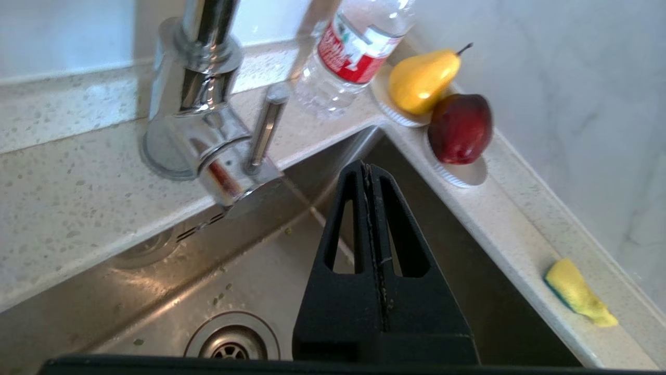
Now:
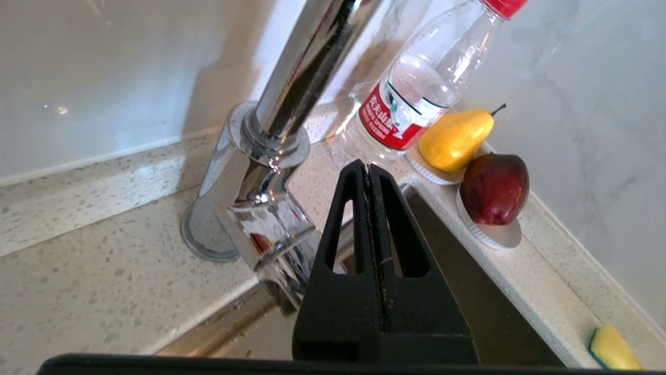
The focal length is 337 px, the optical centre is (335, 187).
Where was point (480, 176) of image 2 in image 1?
[445, 116]
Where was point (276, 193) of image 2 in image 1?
[215, 103]
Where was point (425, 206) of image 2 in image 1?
[393, 147]
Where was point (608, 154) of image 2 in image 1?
[570, 92]
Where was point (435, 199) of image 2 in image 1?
[403, 140]
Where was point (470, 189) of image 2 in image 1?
[435, 129]
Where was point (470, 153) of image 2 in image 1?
[437, 94]
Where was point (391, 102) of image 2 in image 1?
[342, 32]
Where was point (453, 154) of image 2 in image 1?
[420, 95]
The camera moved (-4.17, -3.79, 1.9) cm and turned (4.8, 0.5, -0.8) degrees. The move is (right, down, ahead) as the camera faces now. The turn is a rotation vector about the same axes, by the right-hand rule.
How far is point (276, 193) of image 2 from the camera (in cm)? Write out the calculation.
Same point in image 1: (215, 103)
Lens distortion: small
Corrected for the turn = (215, 103) rotated by (-4.8, -0.5, 0.8) degrees = (215, 131)
Shift in y = 131 - 193 = -62 px
Pixels from centre = 131 - 187 = -56 px
Depth = (focal length * move down - pixels from centre * move ahead) / shift = (337 * (-3.79) - (-56) * 1.9) / (-62) = (-1277.23 - (-106.4)) / (-62) = -1170.83 / (-62) = 18.9 cm
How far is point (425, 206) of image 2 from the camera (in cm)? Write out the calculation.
Same point in image 1: (393, 147)
Lens distortion: small
Corrected for the turn = (393, 147) rotated by (-4.8, -0.5, 0.8) degrees = (390, 176)
Shift in x = 390 - 425 = -35 px
Pixels from centre = 390 - 335 = 55 px
Depth = (focal length * move right - pixels from centre * move ahead) / shift = (337 * (-4.17) - 55 * 1.9) / (-35) = (-1405.29 - 104.5) / (-35) = -1509.79 / (-35) = 43.1 cm
